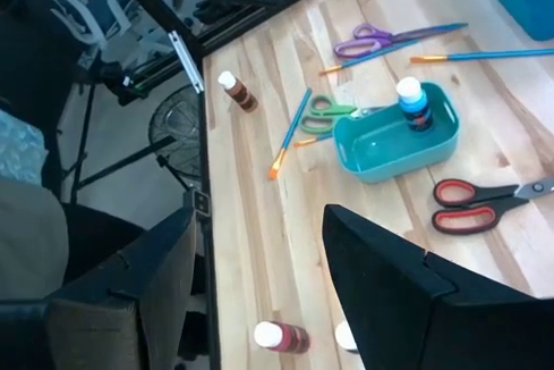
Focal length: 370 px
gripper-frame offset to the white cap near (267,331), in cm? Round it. Move the gripper 3 centimeters right, 28 centimeters down and 23 centimeters forward.
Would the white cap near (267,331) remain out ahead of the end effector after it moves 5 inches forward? Yes
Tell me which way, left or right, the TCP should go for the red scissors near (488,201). Right.
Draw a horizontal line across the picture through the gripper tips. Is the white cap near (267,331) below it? Yes.
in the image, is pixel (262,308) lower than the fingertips Yes.
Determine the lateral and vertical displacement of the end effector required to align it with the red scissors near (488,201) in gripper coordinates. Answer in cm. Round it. Go 30 centimeters right and 14 centimeters down.
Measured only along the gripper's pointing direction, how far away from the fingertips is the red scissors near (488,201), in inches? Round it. 12 inches more.
